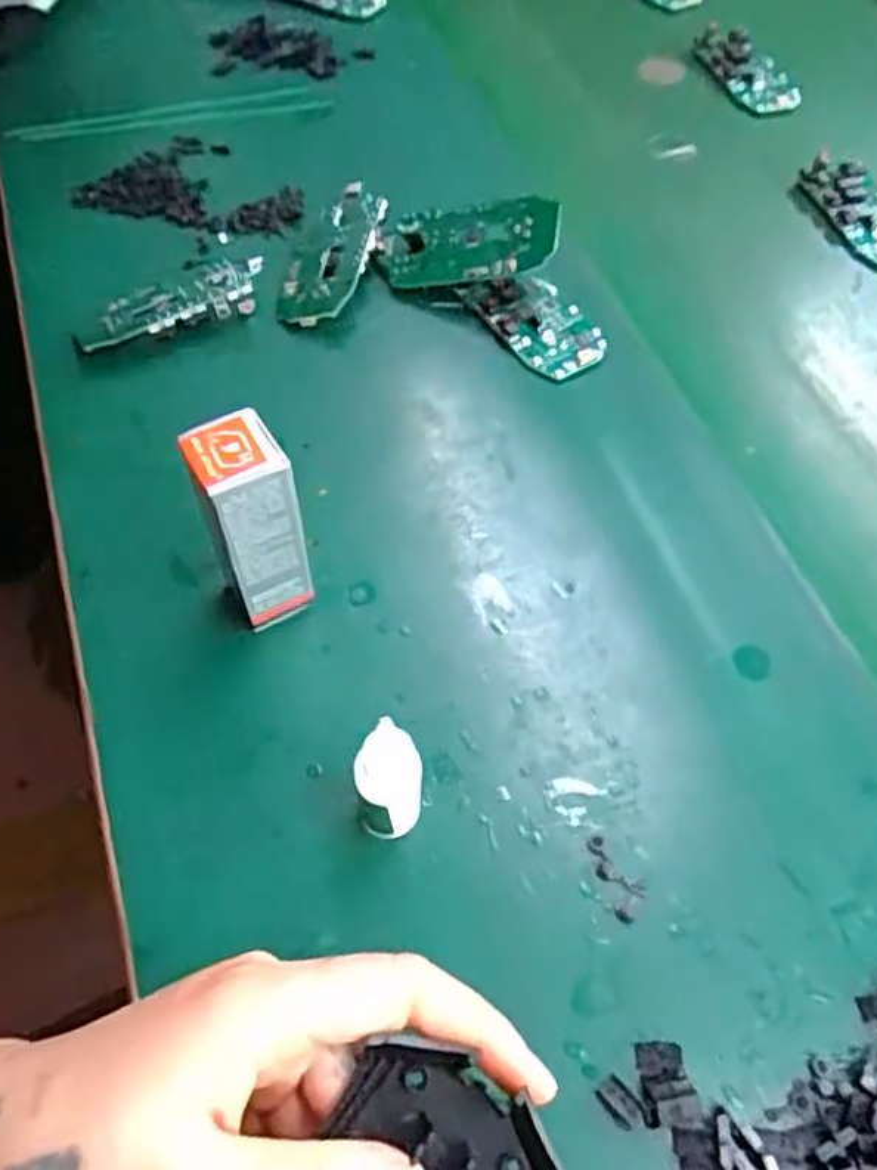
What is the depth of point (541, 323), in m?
0.451
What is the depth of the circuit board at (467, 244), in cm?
46.2
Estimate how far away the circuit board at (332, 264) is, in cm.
47.5
